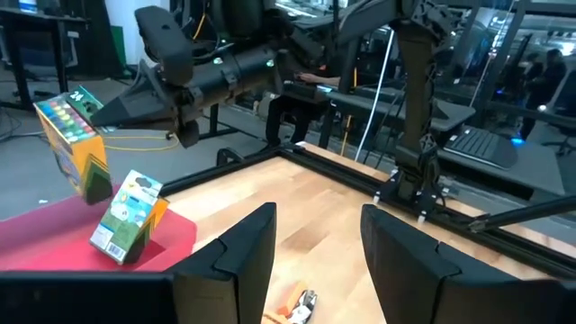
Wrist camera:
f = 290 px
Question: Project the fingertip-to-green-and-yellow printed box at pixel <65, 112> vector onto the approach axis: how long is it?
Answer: Looks like 18.9 cm.

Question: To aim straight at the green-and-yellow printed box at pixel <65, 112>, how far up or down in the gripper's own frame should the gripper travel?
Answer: Approximately 0.7 cm up.

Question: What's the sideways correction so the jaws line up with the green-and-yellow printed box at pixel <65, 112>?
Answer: Just about 23.4 cm to the left.

